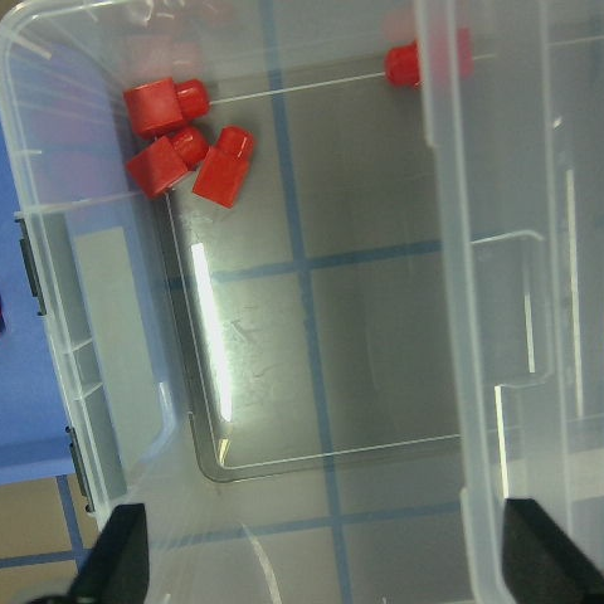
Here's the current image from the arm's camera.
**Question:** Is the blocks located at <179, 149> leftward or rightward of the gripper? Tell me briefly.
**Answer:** Left!

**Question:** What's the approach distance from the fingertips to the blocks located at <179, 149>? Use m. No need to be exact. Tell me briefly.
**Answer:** 0.28 m ahead.

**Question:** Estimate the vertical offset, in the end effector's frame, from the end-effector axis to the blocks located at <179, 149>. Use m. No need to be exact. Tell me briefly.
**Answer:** You need 0.14 m up.

